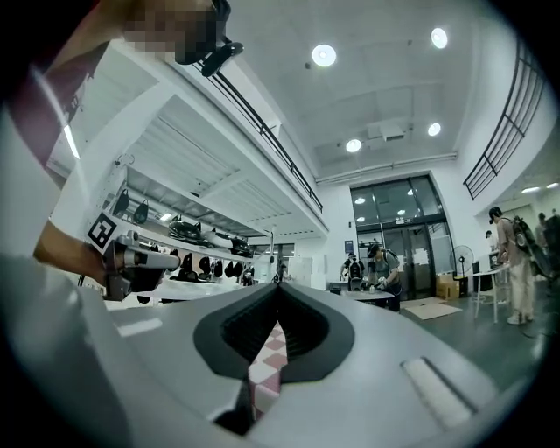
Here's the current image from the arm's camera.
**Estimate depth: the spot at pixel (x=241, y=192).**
2.858 meters.

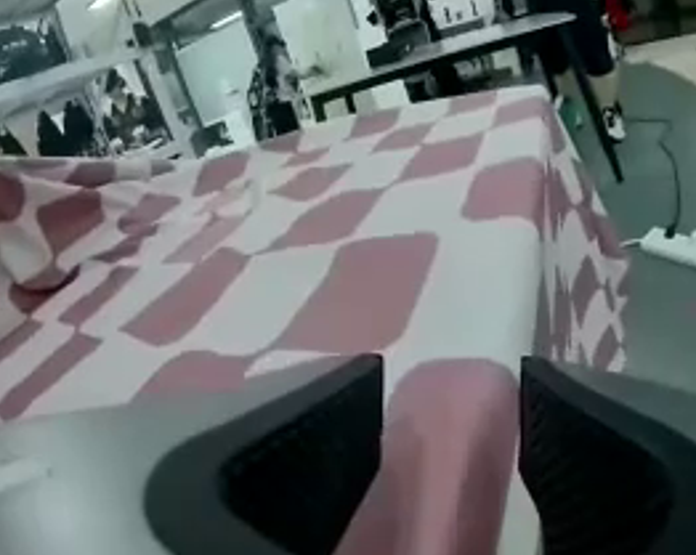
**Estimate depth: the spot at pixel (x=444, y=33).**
3.555 meters.

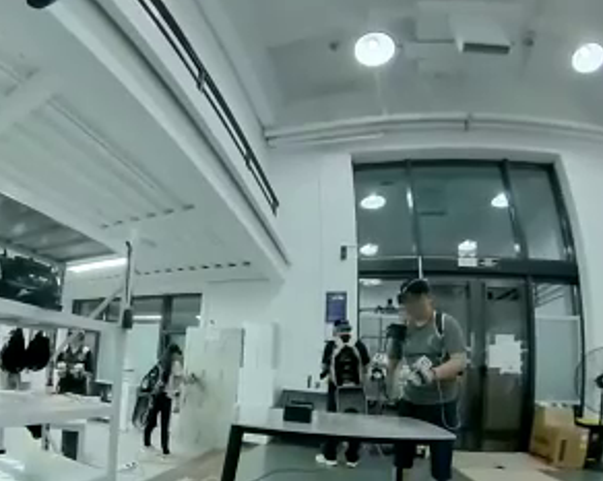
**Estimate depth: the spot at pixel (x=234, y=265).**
4.851 meters.

